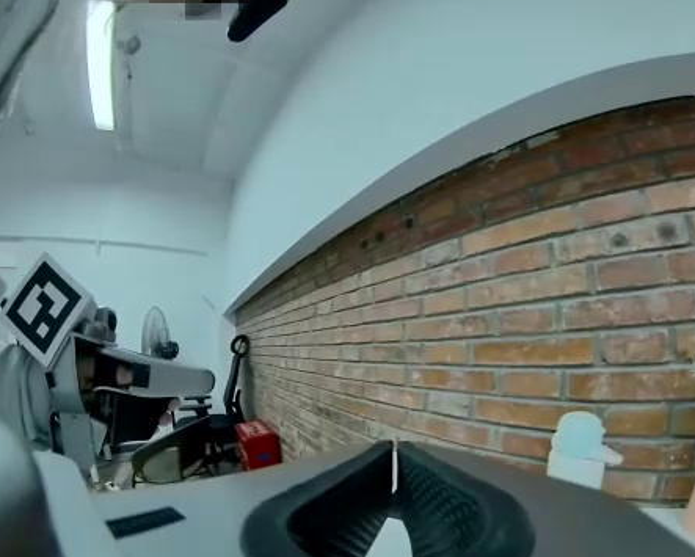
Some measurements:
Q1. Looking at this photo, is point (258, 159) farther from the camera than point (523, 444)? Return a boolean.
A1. True

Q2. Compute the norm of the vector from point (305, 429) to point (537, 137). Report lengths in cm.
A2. 129.8

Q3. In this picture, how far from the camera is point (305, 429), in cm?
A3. 97.0

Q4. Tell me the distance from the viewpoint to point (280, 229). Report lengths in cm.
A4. 106.6

